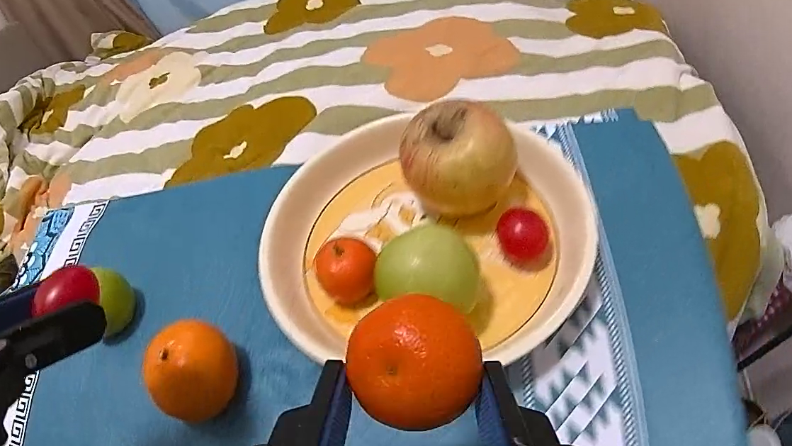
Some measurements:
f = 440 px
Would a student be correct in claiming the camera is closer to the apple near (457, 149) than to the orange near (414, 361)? no
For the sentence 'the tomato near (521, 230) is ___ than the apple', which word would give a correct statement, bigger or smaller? smaller
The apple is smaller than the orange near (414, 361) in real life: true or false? false
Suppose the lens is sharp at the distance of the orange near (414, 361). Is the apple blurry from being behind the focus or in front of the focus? behind the focus
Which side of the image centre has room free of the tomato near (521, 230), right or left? left
